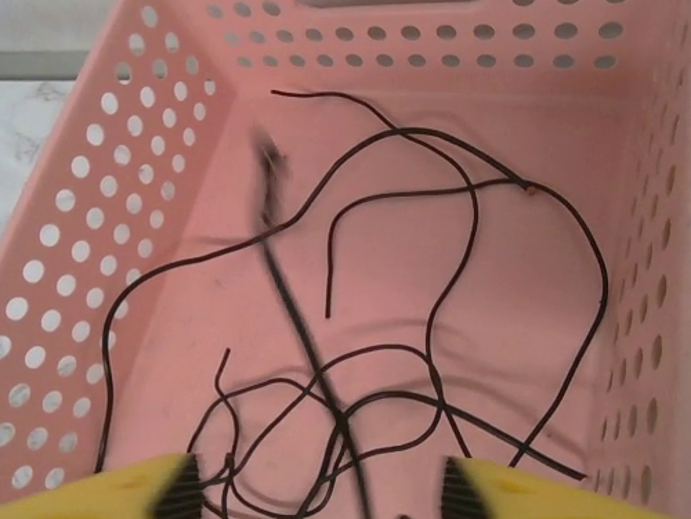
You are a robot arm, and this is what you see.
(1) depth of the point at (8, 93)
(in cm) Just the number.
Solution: 36.1
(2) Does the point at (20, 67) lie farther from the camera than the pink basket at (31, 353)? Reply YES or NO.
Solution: YES.
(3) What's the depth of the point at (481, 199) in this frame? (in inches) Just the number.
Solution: 8.9
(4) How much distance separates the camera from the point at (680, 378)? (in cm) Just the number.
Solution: 11.4
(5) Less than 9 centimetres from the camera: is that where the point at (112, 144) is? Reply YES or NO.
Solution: NO.
